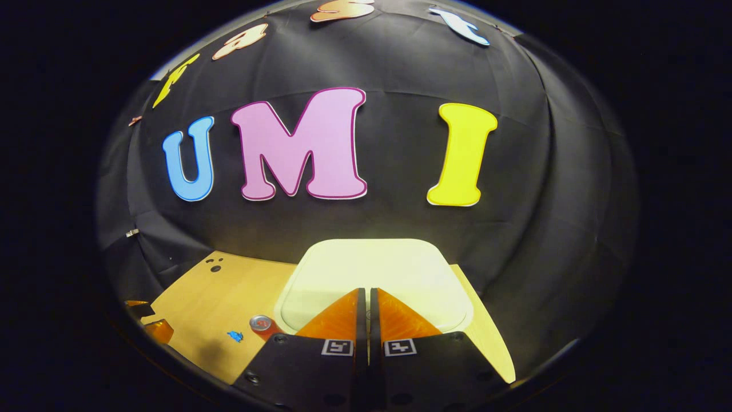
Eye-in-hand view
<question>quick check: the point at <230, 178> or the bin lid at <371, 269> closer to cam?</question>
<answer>bin lid at <371, 269></answer>
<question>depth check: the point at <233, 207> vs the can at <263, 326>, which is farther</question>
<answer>point at <233, 207></answer>
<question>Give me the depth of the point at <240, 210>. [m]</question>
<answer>0.479</answer>
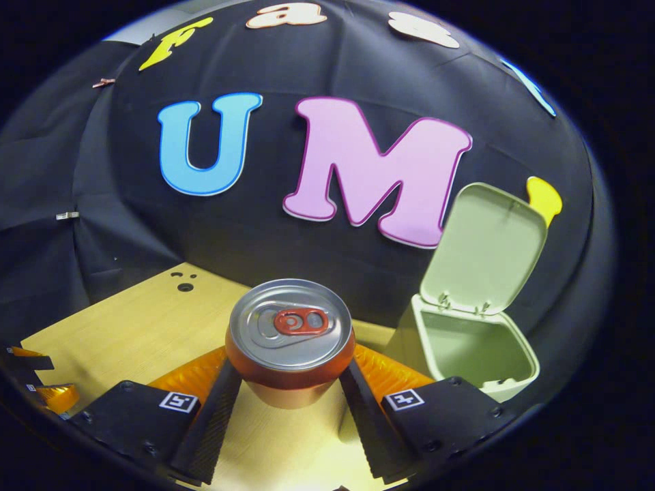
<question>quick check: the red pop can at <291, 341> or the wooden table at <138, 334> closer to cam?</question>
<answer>red pop can</answer>
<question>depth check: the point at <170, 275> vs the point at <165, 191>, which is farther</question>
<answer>point at <170, 275></answer>
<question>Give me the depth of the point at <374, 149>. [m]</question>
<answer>0.377</answer>
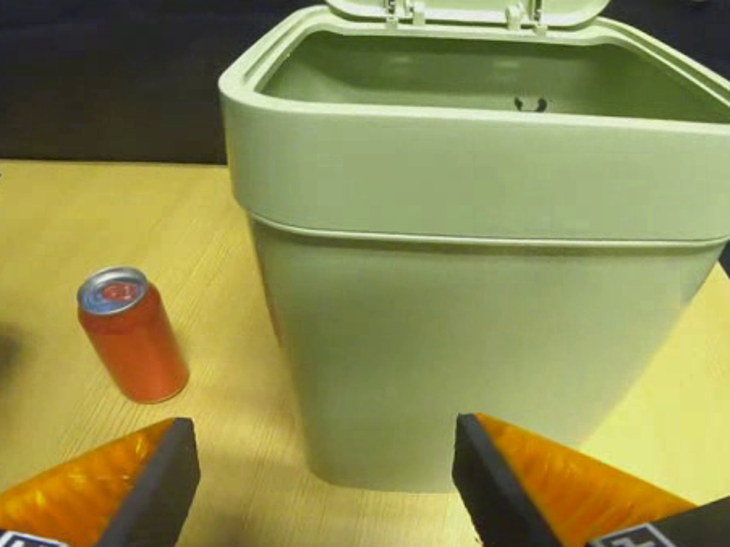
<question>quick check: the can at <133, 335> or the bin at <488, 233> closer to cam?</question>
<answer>bin</answer>
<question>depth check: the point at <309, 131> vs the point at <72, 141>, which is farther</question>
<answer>point at <72, 141></answer>
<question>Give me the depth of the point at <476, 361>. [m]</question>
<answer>0.202</answer>
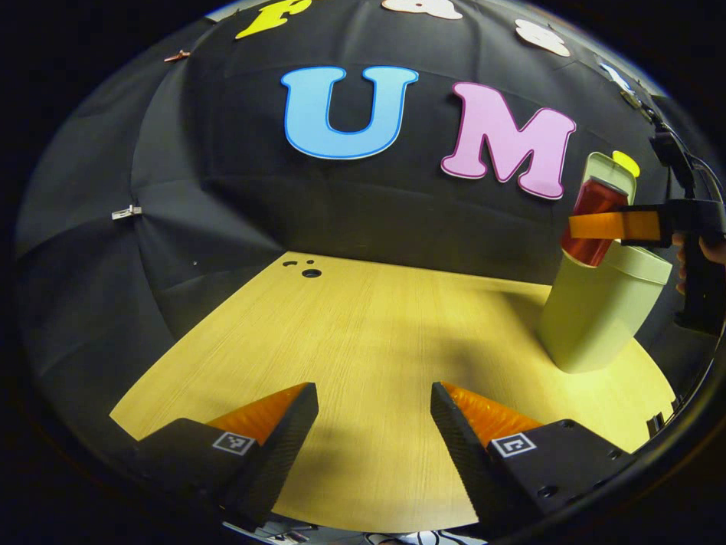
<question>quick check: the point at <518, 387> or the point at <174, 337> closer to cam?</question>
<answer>point at <518, 387></answer>
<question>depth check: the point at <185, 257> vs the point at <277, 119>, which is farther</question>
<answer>point at <185, 257></answer>
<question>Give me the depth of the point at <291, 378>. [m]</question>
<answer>0.329</answer>
